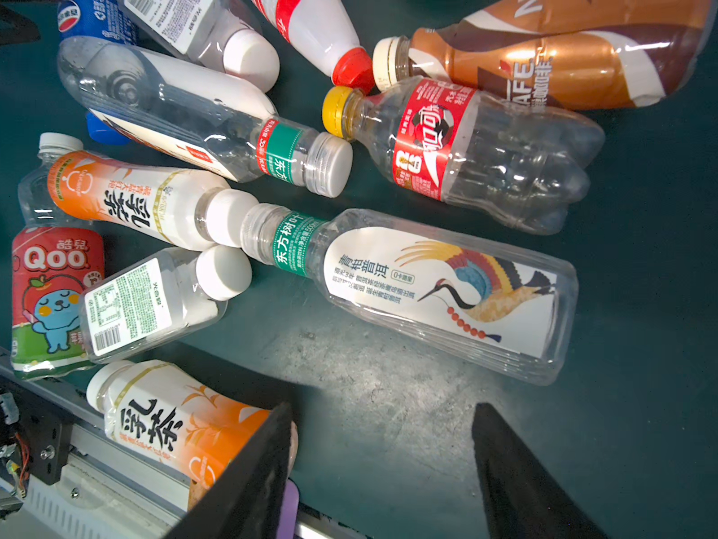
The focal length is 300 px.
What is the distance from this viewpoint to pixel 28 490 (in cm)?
37.6

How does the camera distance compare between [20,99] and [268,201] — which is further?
[20,99]

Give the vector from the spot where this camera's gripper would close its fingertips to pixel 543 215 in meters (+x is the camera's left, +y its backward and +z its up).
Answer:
(-0.091, -0.053, 0.071)

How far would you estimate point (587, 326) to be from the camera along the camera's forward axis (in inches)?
7.13

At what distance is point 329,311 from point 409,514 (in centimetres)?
14.8

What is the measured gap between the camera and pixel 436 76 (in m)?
0.175

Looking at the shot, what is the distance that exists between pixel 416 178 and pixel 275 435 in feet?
0.447

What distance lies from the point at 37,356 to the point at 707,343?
1.596 feet

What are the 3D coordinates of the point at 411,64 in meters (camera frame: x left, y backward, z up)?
(-0.034, -0.182, 0.121)

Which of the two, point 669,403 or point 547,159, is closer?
point 547,159

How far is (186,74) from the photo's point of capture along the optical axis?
21.5 cm

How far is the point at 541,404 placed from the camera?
19.1 cm

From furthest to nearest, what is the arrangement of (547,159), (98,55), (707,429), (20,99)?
(20,99), (98,55), (707,429), (547,159)

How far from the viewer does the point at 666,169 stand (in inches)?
6.45

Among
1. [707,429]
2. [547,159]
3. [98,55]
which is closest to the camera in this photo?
[547,159]

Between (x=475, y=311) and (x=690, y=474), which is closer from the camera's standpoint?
(x=475, y=311)

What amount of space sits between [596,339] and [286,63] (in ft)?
0.988

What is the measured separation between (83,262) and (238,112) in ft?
0.732

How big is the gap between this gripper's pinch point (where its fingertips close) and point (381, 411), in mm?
144

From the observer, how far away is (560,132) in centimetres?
13.8

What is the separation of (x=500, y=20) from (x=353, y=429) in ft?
0.868

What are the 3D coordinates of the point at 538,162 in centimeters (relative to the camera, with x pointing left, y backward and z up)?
(-8.8, -14.0, 4.9)

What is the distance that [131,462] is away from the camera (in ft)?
1.057

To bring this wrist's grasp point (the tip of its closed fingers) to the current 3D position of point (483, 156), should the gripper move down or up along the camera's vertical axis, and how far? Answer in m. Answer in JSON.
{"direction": "up", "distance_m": 0.099}

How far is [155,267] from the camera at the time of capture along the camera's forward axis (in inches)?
9.84

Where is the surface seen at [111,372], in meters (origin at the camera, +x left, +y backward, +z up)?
(0.214, -0.281, -0.083)

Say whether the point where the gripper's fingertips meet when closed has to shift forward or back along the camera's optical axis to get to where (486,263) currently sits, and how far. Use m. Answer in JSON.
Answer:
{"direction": "forward", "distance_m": 0.049}
